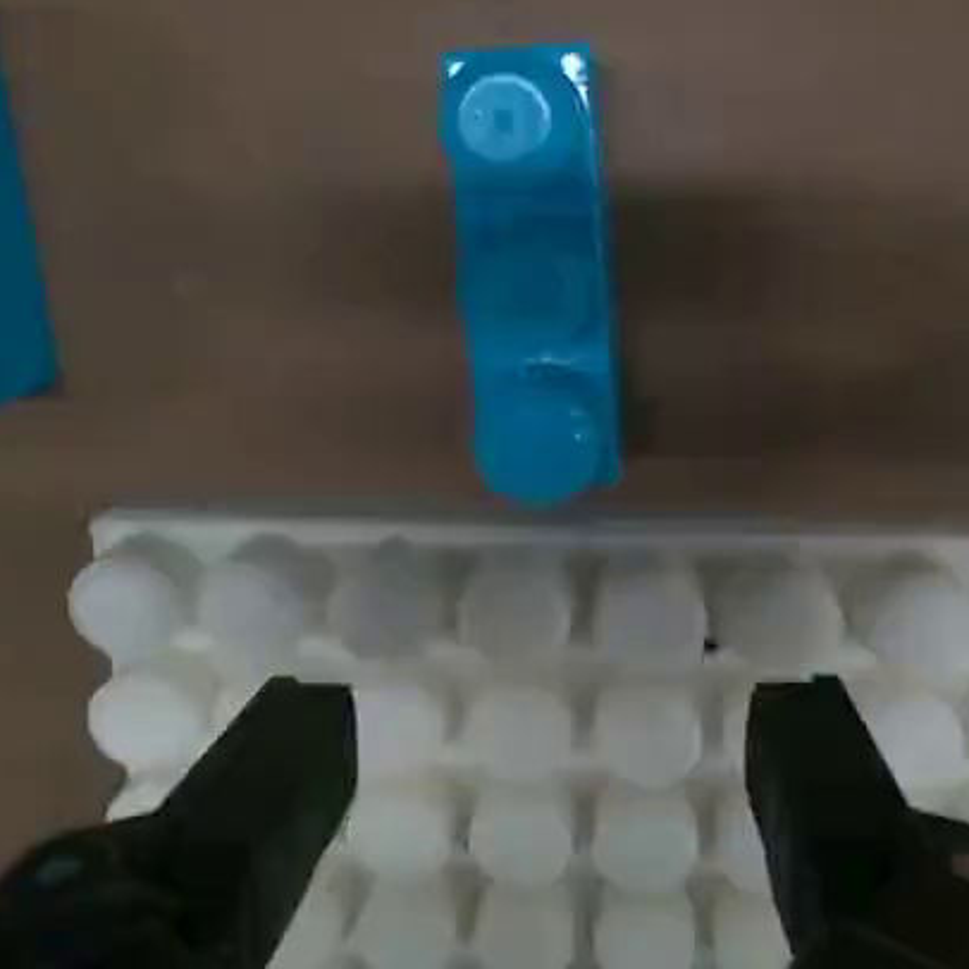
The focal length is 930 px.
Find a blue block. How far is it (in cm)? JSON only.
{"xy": [521, 134], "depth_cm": 17.1}
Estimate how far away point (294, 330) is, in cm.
23.9
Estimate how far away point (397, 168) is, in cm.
22.8
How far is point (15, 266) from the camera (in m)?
0.229
